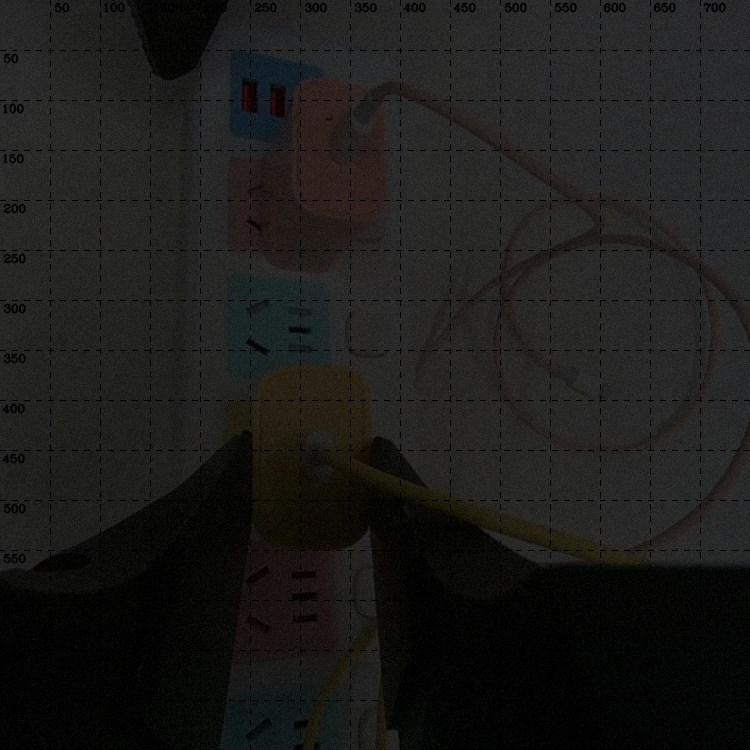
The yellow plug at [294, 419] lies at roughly 14 centimetres from the camera.
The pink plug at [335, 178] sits 7 centimetres from the gripper's fingertips.
